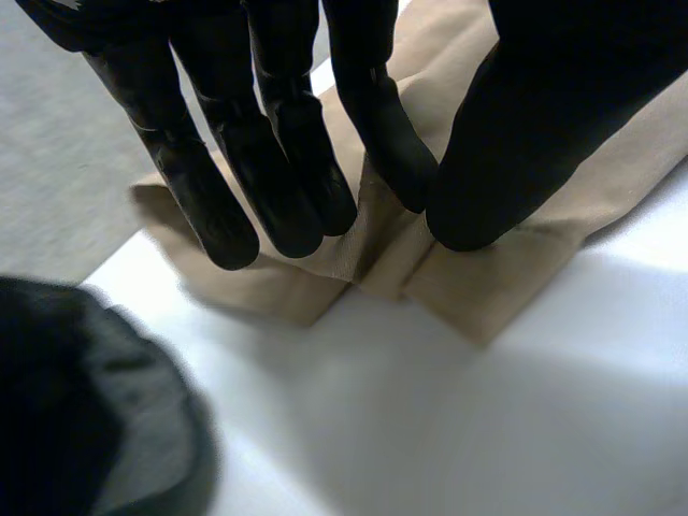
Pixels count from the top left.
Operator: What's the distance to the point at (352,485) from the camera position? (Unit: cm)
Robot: 21.6 centimetres
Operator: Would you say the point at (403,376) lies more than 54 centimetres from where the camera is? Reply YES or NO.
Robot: NO
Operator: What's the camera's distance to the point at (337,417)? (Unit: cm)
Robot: 24.2 centimetres
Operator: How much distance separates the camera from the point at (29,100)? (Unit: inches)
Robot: 16.7 inches
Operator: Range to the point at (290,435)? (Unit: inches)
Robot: 9.6 inches
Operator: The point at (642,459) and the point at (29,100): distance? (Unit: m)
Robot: 0.566 metres
